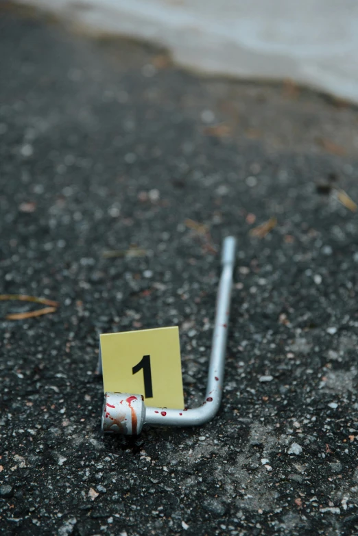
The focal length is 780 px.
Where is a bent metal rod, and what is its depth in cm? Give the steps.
Position in the image: (134, 404)
Edge pixels: (131, 435), (235, 240)
Size in pixels = sqrt((235 - 131)^2 + (435 - 240)^2) = 221 px
Real size ≈ 18.3 cm
Depth = focal length * real size / size in pixels = 780 * 18.3 / 221 = 64.6 cm
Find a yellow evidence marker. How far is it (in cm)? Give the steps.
Position in the image: (144, 365)
Edge pixels: (99, 337), (182, 387)
Size in pixels = sqrt((182 - 99)^2 + (387 - 337)^2) = 97 px
Real size ≈ 8.1 cm
Depth = focal length * real size / size in pixels = 780 * 8.1 / 97 = 65.1 cm
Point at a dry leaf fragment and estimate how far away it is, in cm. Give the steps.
Position in the image: (30, 314)
Edge pixels: (6, 318), (56, 309)
Size in pixels = sqrt((56 - 6)^2 + (318 - 309)^2) = 51 px
Real size ≈ 5.0 cm
Depth = focal length * real size / size in pixels = 780 * 5.0 / 51 = 76.5 cm
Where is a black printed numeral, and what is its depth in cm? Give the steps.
Position in the image: (145, 374)
Edge pixels: (142, 356), (149, 398)
Size in pixels = sqrt((149 - 142)^2 + (398 - 356)^2) = 43 px
Real size ≈ 3.6 cm
Depth = focal length * real size / size in pixels = 780 * 3.6 / 43 = 65.3 cm
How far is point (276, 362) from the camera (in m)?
0.723
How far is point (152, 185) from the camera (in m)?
0.958
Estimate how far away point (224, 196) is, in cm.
93.8
